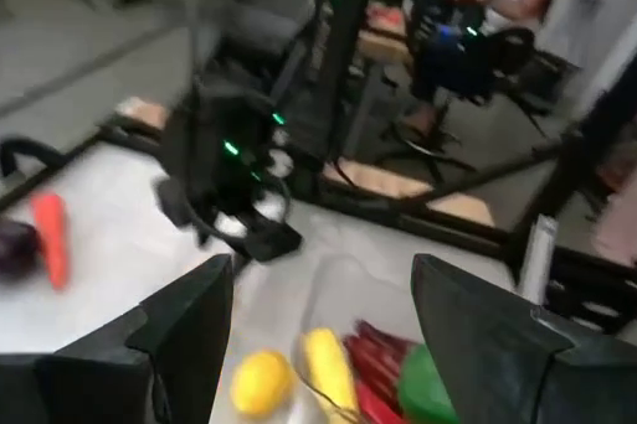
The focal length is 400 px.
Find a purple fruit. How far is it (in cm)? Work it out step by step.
Location: (6, 246)
Edges: (8, 220), (8, 279)
Size in the image = 279 − 220 = 59 px
Physical size ≈ 6.6 cm
Depth = focal length × physical size / size in the image = 400 × 6.6 / 59 = 44.7 cm
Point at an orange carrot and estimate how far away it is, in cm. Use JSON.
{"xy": [46, 202], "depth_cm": 51.5}
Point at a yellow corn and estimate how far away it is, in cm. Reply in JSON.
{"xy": [329, 376], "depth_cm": 40.2}
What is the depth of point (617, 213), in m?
2.56
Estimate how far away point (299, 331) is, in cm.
48.0
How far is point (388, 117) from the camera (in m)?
2.92
